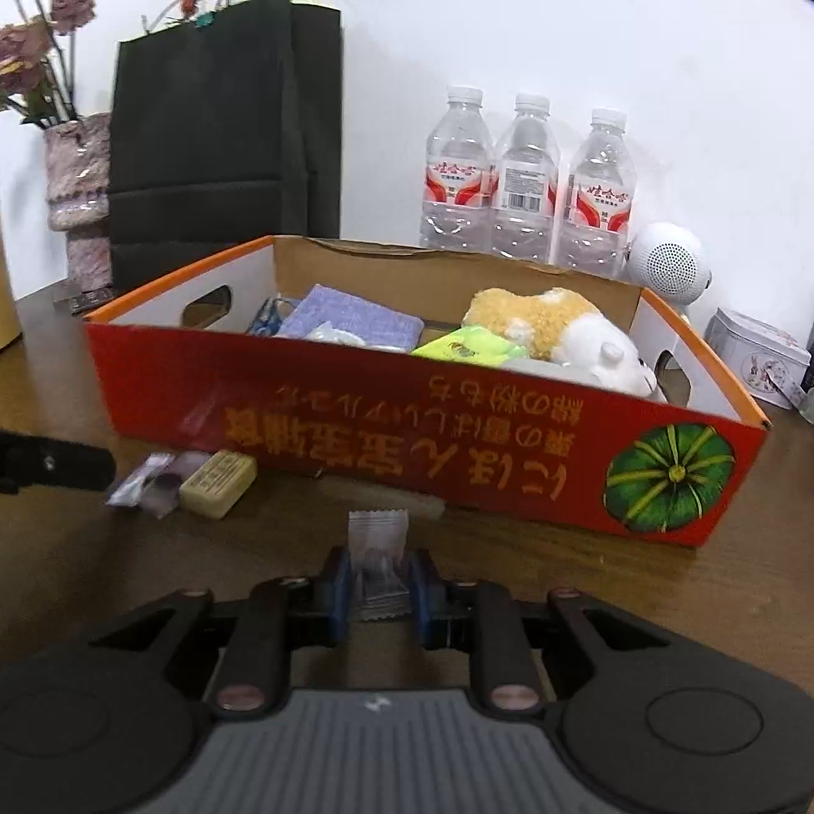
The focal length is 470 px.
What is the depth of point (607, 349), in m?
0.246
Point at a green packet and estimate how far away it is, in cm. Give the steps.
Pixel: (474, 345)
Endpoints: (436, 339), (527, 352)
Apparent size = √((527 − 436)² + (352 − 339)²) = 92 px
Real size ≈ 5.6 cm
Depth = focal length × real size ÷ apparent size = 470 × 5.6 ÷ 92 = 28.6 cm
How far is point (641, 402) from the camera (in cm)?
15.3
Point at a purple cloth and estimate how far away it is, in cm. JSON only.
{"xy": [377, 323], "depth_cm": 35.4}
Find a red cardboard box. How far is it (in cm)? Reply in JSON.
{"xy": [533, 448], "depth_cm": 17.7}
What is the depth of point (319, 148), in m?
0.396
